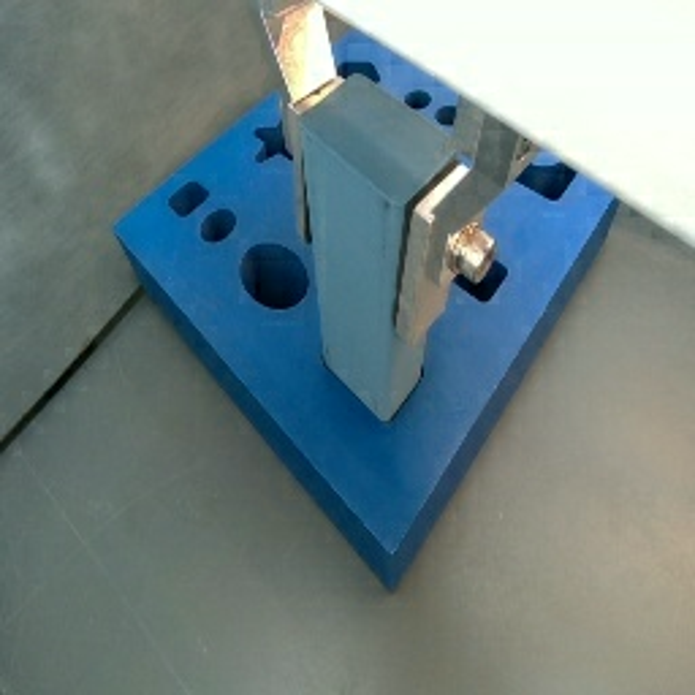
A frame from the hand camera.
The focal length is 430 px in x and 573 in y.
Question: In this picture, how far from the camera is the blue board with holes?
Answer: 9.8 inches

